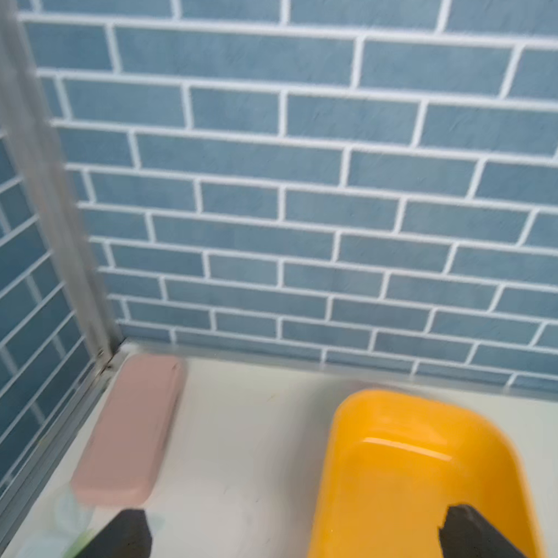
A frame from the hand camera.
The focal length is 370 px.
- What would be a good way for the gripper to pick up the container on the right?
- Pinch one side by its rim.
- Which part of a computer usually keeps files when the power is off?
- The storage drive.
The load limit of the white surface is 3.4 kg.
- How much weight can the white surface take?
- 3.4 kg
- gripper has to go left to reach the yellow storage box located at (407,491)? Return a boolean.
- false
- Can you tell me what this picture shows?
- A white surface holds two objects in front of a blue brick-patterned wall, with dark gripper tips at the bottom edge.
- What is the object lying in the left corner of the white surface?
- It is a flat, rounded rectangular object in a dusty pink colour.
